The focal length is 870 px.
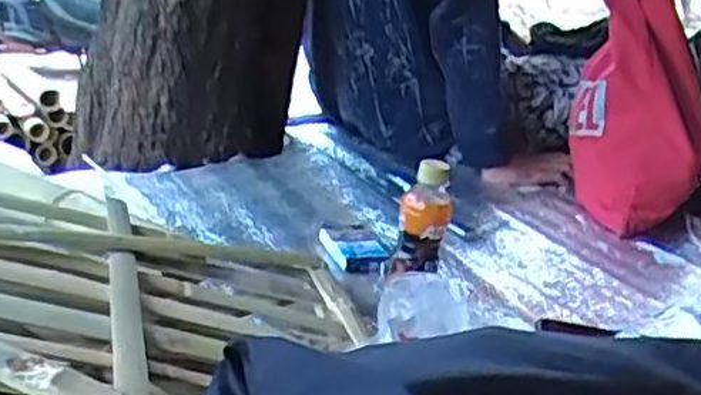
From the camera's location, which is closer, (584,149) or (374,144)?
(584,149)

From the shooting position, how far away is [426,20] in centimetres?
121.9

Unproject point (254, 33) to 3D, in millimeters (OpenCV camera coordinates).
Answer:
(-130, -223, 1195)

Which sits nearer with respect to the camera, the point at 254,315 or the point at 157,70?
the point at 254,315

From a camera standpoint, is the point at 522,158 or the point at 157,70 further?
the point at 522,158

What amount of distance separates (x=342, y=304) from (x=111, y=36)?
61.4 centimetres

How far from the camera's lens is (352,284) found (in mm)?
927

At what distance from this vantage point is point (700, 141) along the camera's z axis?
1150 mm

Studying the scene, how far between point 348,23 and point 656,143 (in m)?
0.46

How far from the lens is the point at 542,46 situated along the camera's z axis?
4.759ft

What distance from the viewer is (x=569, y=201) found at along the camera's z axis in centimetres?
128.5

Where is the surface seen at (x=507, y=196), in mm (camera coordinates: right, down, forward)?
(232, -2, 1278)

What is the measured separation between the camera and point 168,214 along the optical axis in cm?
104.5

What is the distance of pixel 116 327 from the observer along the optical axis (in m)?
0.60

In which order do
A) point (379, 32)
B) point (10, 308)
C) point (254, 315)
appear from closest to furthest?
point (10, 308)
point (254, 315)
point (379, 32)

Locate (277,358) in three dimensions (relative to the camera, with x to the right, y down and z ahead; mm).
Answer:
(-35, 77, 417)

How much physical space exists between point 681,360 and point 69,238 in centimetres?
48.5

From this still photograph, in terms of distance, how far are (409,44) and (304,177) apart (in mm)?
252

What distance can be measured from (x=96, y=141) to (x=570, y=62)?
73.0 centimetres

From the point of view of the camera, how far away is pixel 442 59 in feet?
4.06

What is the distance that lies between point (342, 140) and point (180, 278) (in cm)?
71.3

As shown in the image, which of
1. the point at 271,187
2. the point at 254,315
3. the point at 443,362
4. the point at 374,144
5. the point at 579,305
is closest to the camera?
the point at 443,362

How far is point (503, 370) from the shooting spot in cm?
37.3
